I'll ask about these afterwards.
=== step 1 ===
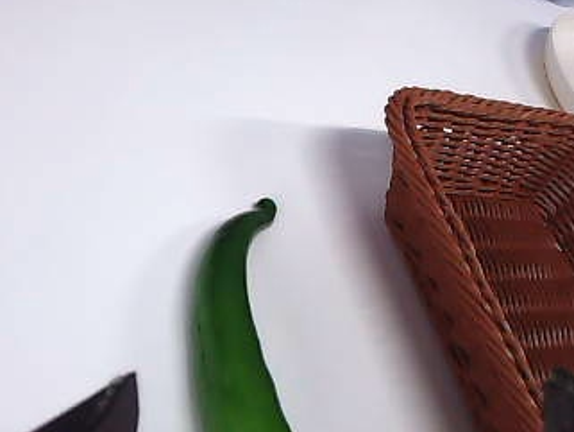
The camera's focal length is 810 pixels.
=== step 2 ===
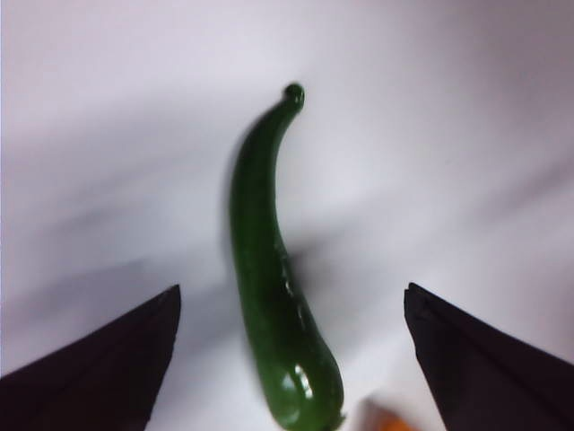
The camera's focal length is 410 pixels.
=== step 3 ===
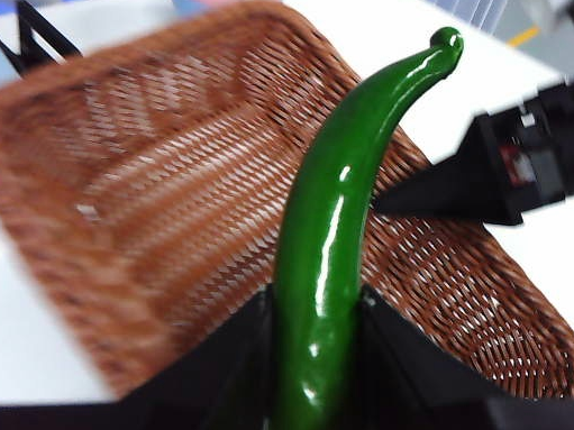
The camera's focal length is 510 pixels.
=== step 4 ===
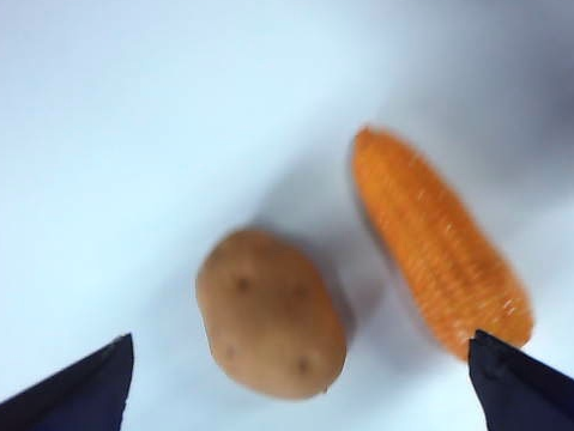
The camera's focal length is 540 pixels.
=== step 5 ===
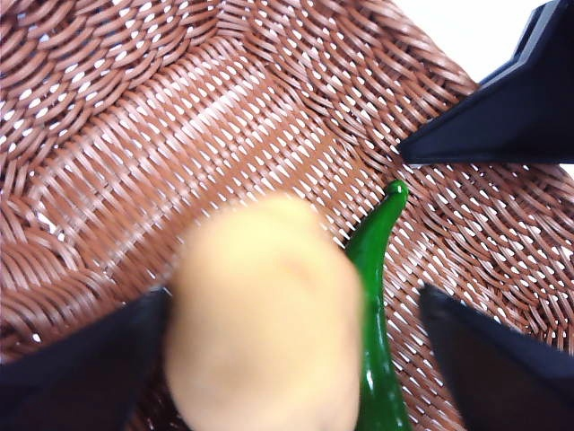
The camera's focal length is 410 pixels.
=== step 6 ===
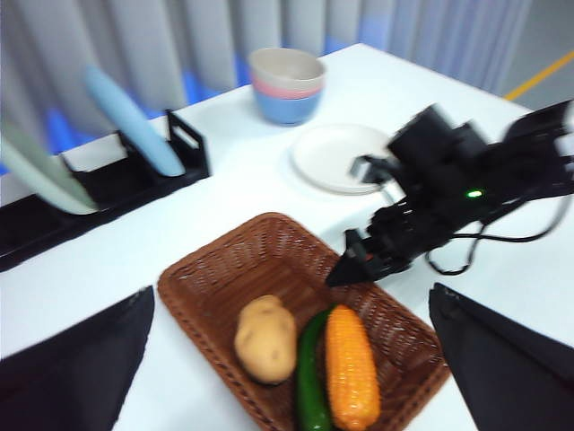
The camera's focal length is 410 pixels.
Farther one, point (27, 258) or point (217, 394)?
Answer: Point (27, 258).
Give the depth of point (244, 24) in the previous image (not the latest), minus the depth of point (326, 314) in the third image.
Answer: 10.0 cm.
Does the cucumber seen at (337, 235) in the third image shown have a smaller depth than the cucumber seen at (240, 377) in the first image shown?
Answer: Yes.
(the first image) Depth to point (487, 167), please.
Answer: 47.8 cm.
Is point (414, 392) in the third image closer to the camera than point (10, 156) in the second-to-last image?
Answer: Yes.
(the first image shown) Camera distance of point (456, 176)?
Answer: 47.3 cm.
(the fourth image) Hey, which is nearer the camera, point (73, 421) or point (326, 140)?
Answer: Point (73, 421).
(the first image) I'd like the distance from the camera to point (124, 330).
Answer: 33.9 cm.
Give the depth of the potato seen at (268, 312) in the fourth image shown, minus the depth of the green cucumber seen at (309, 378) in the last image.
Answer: -17.1 cm.
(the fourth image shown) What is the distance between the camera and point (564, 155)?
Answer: 29.3 cm.
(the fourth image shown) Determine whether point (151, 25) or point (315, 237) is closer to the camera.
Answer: Point (315, 237).
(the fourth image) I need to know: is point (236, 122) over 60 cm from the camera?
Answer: No.
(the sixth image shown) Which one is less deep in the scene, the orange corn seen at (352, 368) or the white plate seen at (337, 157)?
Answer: The orange corn.
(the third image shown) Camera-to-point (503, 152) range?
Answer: 25.8 cm.
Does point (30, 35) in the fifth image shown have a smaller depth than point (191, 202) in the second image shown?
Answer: Yes.
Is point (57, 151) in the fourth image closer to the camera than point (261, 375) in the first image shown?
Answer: No.
